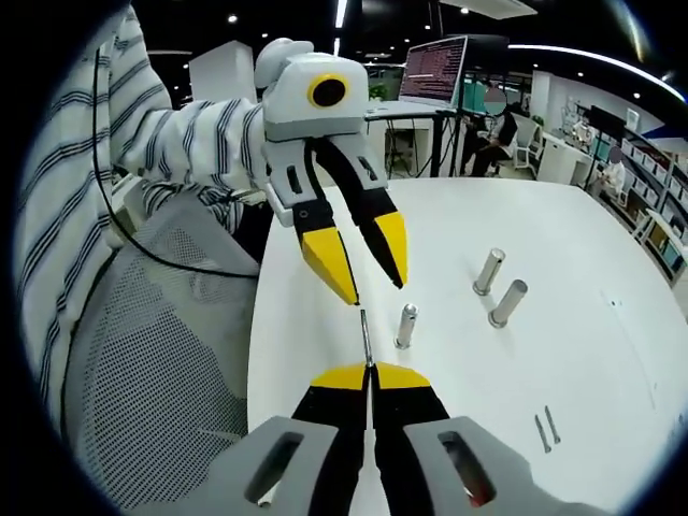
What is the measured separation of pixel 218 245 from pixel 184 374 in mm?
172

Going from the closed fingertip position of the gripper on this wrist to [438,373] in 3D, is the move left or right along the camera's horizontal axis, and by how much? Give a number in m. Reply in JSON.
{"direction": "right", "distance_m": 0.075}

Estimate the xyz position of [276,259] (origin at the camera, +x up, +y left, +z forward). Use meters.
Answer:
(0.006, 0.126, 0.335)

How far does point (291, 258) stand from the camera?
334 millimetres

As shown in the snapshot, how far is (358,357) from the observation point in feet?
0.717

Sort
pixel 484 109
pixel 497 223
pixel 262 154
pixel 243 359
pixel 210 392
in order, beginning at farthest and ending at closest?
pixel 484 109 → pixel 497 223 → pixel 243 359 → pixel 210 392 → pixel 262 154

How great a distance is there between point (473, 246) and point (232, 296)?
36.6cm

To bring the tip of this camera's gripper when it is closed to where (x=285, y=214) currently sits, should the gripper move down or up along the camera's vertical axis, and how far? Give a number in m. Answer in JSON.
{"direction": "up", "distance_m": 0.092}

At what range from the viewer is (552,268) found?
28.8cm

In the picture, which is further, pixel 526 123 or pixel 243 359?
pixel 526 123

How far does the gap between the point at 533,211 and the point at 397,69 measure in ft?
16.800

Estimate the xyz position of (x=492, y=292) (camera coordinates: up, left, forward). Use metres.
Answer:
(-0.040, -0.180, 0.266)

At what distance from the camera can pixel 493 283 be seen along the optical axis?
27.7 centimetres

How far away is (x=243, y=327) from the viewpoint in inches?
10.52

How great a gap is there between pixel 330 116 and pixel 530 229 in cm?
43.9

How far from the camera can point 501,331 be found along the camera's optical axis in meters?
0.223

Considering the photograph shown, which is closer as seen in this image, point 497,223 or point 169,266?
point 169,266

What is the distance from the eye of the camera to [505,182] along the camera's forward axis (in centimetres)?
53.6

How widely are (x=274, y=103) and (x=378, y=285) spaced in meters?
0.233

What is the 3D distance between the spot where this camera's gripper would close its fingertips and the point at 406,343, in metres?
0.106

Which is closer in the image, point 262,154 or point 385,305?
point 262,154

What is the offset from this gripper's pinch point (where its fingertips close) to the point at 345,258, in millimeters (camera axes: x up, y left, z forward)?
(64, 11, 2)

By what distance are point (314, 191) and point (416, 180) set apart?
450mm

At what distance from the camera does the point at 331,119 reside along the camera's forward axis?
0.141 metres

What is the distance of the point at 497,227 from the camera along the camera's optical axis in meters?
0.373

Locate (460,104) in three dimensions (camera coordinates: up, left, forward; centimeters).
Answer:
(119.6, -76.8, 128.2)

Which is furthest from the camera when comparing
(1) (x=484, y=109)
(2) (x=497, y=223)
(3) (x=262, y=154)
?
(1) (x=484, y=109)
